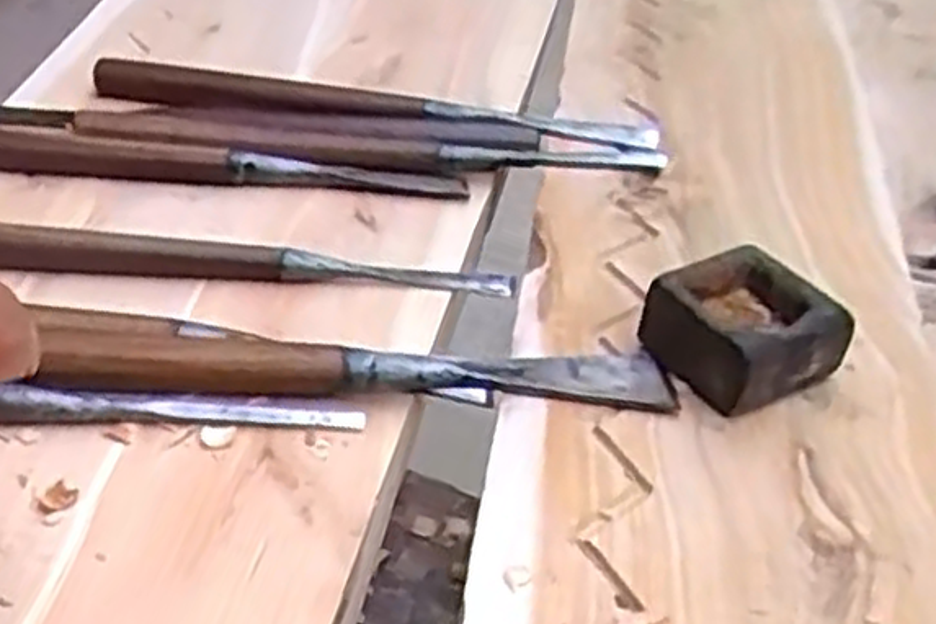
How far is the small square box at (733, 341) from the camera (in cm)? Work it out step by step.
Opposite edges: (667, 271), (812, 385)
Physical size ≈ 6.1 cm
Apparent size = sqrt((812 - 667)^2 + (385 - 271)^2) = 184 px
Focal length ≈ 1080 px
Distance = focal length * physical size / apparent size = 1080 * 6.1 / 184 = 35.8 cm
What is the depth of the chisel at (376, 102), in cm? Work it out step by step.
Opposite edges: (94, 73), (658, 141)
Physical size ≈ 26.1 cm
Apparent size = sqrt((658 - 94)^2 + (141 - 73)^2) = 568 px
Distance = focal length * physical size / apparent size = 1080 * 26.1 / 568 = 49.6 cm
